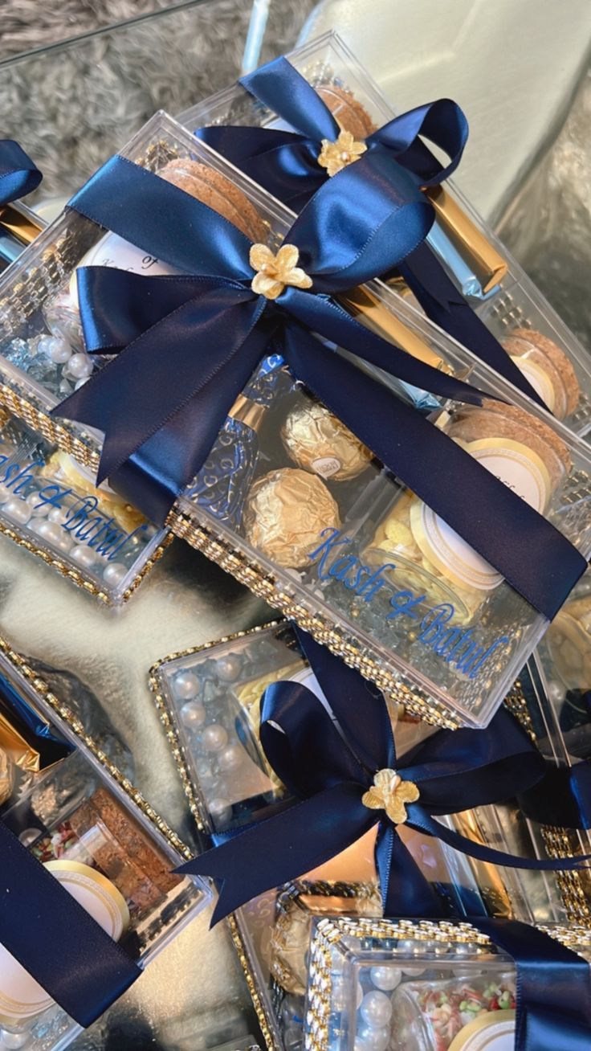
Measured across, the ribbon tail at x=284, y=845 comes to one inch.
In this image, the depth of the ribbon tail at x=284, y=845 is roughly nineteen inches.
The image puts the ferrero rocher chocolate at x=289, y=515 at a depth of eighteen inches.
